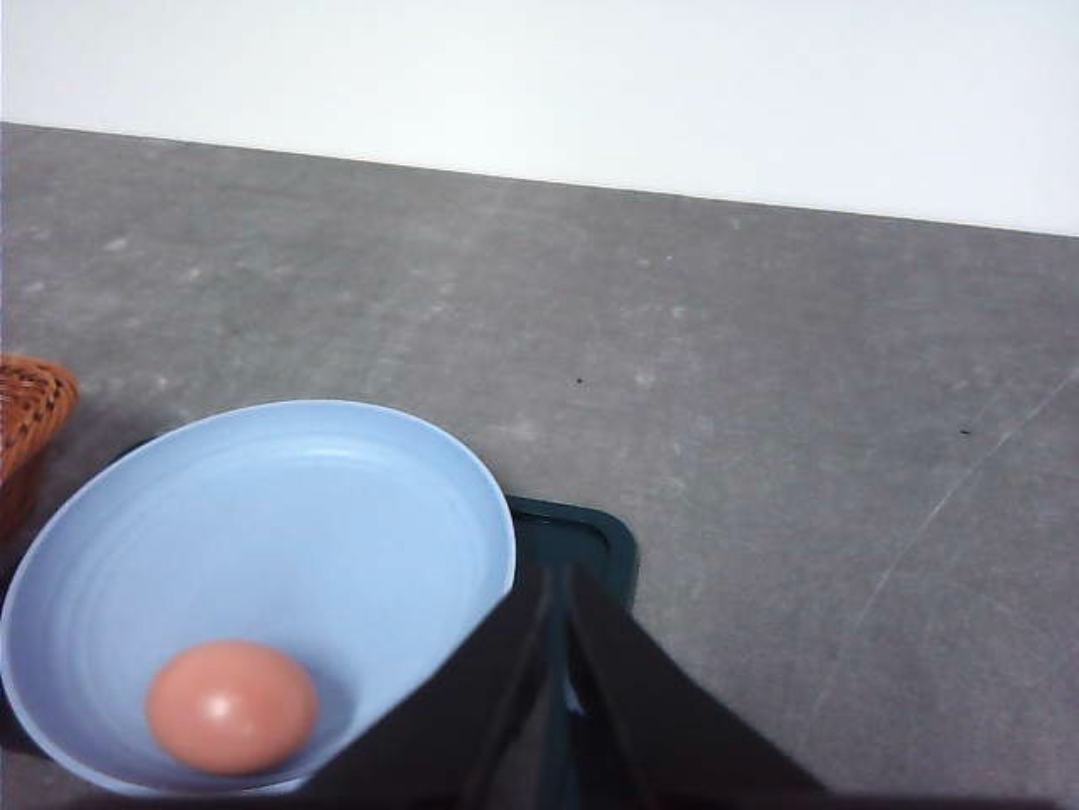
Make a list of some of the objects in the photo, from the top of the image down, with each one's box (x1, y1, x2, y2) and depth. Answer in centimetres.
brown wicker basket: [0, 354, 79, 540], 35.6 cm
light blue plate: [0, 402, 514, 796], 35.6 cm
black tray: [0, 496, 637, 807], 37.2 cm
orange round object: [145, 641, 319, 775], 25.4 cm

